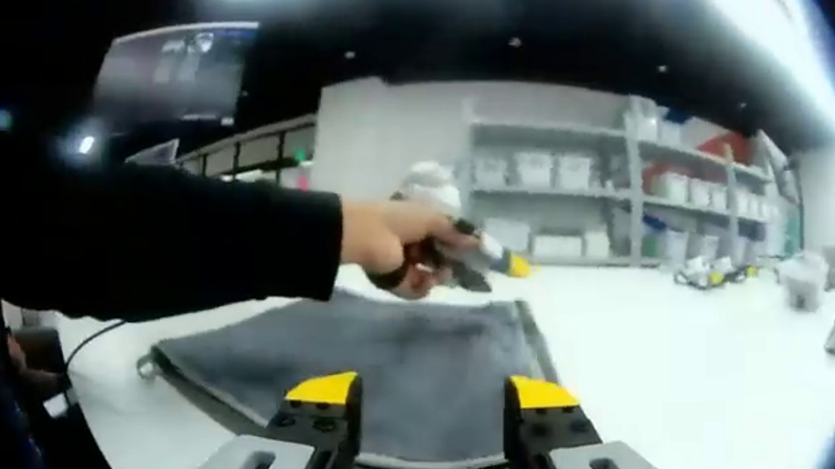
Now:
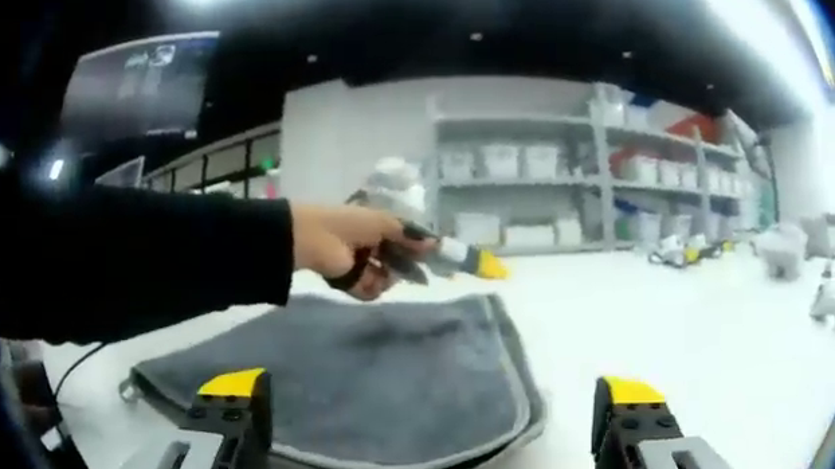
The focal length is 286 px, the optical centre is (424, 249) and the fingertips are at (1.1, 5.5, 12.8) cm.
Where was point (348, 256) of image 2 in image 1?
[399, 250]
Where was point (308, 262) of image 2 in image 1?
[355, 257]
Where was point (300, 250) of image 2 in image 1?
[348, 244]
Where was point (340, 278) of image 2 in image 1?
[388, 274]
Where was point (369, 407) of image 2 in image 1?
[399, 404]
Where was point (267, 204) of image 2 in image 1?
[306, 196]
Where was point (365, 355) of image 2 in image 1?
[396, 352]
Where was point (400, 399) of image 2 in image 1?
[425, 398]
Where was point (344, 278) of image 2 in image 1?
[392, 274]
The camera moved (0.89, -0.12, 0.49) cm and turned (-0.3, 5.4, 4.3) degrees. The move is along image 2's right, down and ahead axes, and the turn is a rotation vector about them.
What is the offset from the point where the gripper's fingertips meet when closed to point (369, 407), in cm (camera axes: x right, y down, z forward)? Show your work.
In image 1: (399, 404)
Lens distortion: significant, but it mostly cancels in the depth
Without the rotation = (399, 404) rotated by (0.3, -5.4, -4.3) degrees = (383, 406)
Parallax in x = 383 - 369 = 14 px
Pixels from centre = 383 - 424 = -41 px
Depth = (focal length * move right - pixels from centre * move ahead) / parallax = (286 * 0.89 - (-41) * 0.49) / 14 = (254.54 - (-20.09)) / 14 = 274.63 / 14 = 19.6 cm
Right of the camera ~ -4.2 cm
Down from the camera ~ 12.4 cm
Offset = (right, down, depth) - fingertips = (-4.2, 12.4, 19.6) - (1.1, 5.5, 12.8) = (-5.3, 6.9, 6.8) cm
Would closing now pinch that exact spot? no
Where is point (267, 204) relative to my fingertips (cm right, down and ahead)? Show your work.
In image 1: (306, 196)
Lens distortion: too large to triangulate
Estimated depth ~ 23.9 cm
Right of the camera ~ -14.8 cm
Down from the camera ~ -4.2 cm
Offset = (right, down, depth) - fingertips = (-14.8, -4.2, 23.9) - (1.1, 5.5, 12.8) = (-15.9, -9.7, 11.1) cm
Would closing now pinch that exact spot? no
